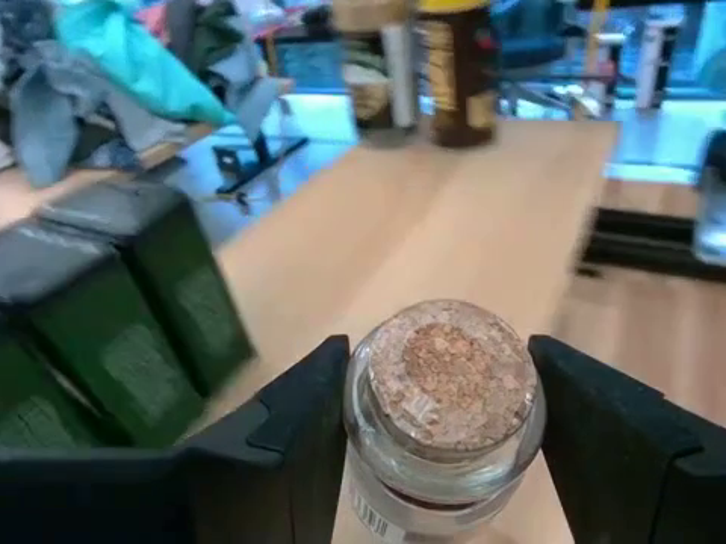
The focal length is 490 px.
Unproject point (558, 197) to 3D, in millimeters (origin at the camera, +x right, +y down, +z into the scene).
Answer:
(119, -46, 292)

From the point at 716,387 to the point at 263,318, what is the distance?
0.318 meters

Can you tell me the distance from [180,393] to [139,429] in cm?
1.8

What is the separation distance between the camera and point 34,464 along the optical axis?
0.036m

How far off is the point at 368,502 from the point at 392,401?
2.6 cm

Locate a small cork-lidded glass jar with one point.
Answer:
(445,396)

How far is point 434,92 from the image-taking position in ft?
1.115

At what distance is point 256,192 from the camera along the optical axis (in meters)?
2.649

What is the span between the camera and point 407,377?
8.4 centimetres

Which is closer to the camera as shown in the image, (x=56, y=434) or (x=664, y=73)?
(x=56, y=434)

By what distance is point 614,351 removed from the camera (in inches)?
14.74

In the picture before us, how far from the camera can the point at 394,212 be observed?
305 mm

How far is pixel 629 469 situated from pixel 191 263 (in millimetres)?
152

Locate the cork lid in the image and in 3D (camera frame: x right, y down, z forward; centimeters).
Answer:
(449, 363), at (1.5, 1.6, 8.5)

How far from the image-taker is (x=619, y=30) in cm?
265.9

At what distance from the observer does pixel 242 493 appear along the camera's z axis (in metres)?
0.050

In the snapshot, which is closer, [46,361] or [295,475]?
[295,475]

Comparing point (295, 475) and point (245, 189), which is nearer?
point (295, 475)

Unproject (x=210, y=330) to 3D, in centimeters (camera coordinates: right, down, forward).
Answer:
(-5.8, 2.2, 19.1)
